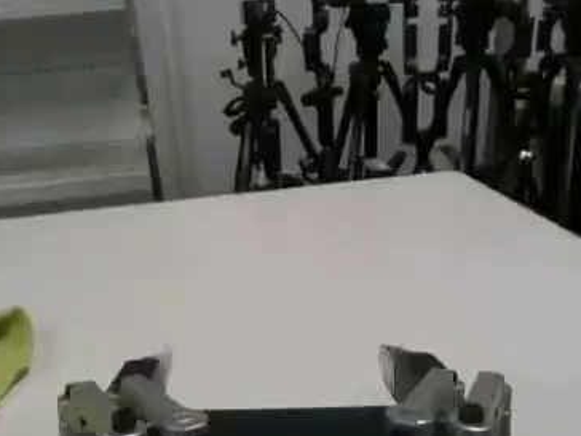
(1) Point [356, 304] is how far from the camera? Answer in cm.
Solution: 42.3cm.
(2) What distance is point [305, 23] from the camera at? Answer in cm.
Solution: 163.6cm.
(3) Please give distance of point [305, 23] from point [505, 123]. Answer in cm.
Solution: 70.3cm.
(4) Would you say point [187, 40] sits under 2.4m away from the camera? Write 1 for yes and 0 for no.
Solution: 1
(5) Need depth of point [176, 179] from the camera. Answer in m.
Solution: 1.573m.
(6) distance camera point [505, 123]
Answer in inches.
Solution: 48.8in.
